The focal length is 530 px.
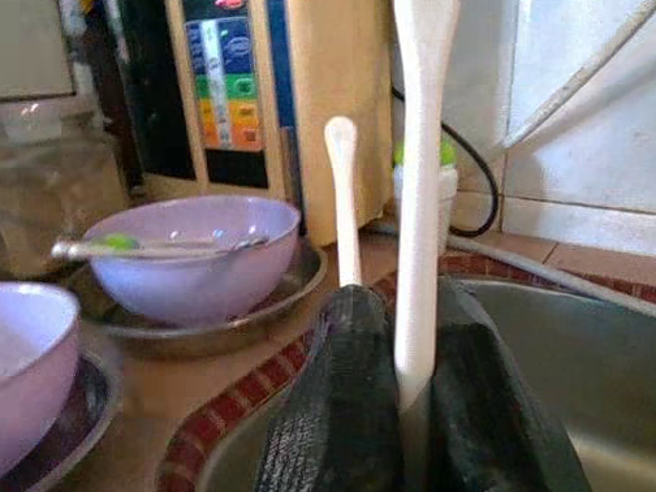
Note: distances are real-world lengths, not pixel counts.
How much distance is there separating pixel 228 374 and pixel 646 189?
1.209 ft

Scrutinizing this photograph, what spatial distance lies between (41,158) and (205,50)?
0.15 m

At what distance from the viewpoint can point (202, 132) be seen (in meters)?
0.46

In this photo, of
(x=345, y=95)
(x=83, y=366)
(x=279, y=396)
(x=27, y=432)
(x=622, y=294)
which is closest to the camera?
(x=27, y=432)

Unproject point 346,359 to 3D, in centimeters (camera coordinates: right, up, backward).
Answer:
(0.3, -1.5, -6.6)

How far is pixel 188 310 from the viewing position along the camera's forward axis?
33.1cm

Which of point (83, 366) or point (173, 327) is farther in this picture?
point (173, 327)

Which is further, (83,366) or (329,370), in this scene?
(83,366)

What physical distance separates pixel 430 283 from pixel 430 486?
26 millimetres

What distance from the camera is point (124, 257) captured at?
32.6 centimetres

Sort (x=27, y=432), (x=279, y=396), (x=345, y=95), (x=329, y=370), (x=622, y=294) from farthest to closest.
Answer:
(x=345, y=95) > (x=622, y=294) > (x=279, y=396) > (x=27, y=432) > (x=329, y=370)

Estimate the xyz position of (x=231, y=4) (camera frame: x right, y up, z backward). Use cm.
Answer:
(-7.3, 18.2, -40.3)

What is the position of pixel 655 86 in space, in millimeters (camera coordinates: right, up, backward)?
(259, 126, -401)

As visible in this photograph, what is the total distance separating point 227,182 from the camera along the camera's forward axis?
464mm

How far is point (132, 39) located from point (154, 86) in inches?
1.81

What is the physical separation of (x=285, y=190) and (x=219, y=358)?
15.8 cm

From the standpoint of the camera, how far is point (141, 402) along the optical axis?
29.1 cm

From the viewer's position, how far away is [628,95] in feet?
1.36

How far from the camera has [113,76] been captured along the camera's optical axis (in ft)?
1.69

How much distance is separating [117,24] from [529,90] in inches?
14.74

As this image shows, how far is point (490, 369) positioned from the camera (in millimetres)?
62

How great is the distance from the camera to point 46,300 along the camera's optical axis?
11.02 inches
